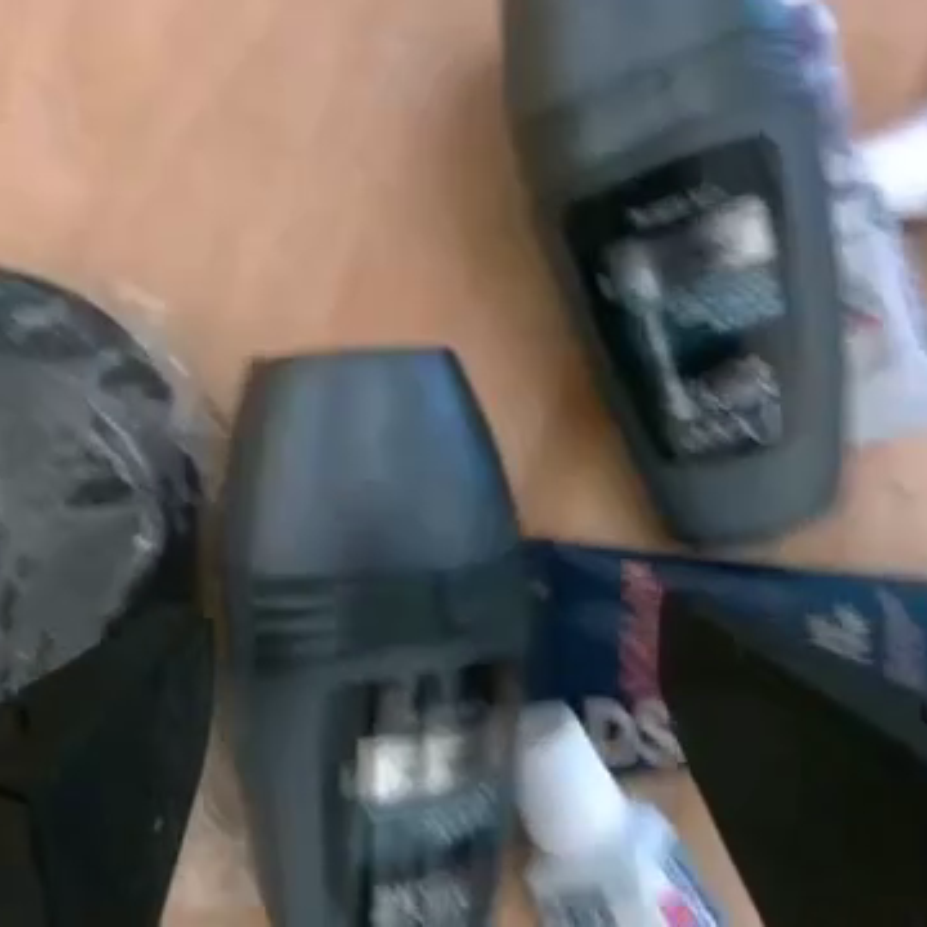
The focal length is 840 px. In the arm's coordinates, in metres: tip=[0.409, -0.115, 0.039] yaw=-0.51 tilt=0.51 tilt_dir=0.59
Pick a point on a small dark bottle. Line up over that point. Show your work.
Small dark bottle: at (361, 619)
Going straight down, the gripper lands at: (431, 619)
Gap right in the image ~ -0.010 m
Gap up in the image ~ 0.000 m
Image right, in the arm's axes = (cos(yaw), sin(yaw)) = (cos(-0.51), sin(-0.51)) = (0.873, -0.488)
Image up, in the arm's axes = (-sin(yaw), cos(yaw)) = (0.488, 0.873)
Move = gap right * image right + gap up * image up = -0.010 * (0.873, -0.488) + 0.000 * (0.488, 0.873) = (-0.009, 0.005) m
New position = tip + move = (0.409, -0.115) + (-0.009, 0.005) = (0.400, -0.110) m
Distance to move = sqrt((-0.009)**2 + 0.005**2) = 0.010 m
Lined up already (within 0.02 m)? 0.010 < 0.02, so yes
